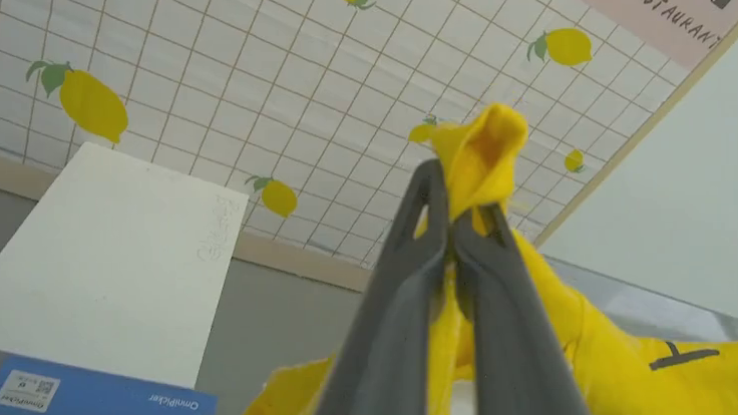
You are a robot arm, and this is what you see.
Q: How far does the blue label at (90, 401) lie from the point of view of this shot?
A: 48.1 cm.
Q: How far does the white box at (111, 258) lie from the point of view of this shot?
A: 59.2 cm.
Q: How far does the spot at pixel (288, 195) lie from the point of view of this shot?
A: 75.0 cm.
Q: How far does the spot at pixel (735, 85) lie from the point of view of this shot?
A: 80.3 cm.
